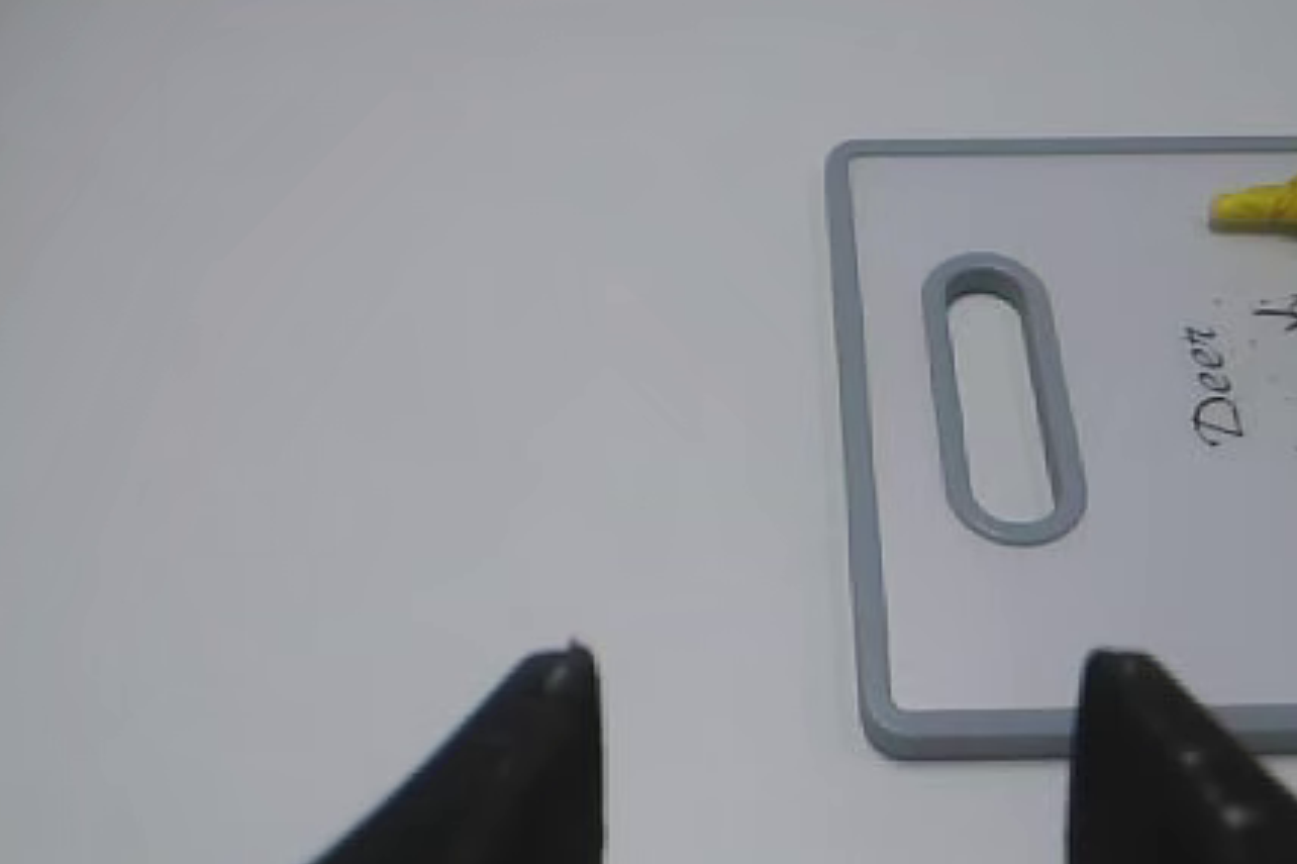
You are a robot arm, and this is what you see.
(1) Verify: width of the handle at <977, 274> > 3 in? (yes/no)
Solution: No
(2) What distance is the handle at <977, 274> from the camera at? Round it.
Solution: 19 in
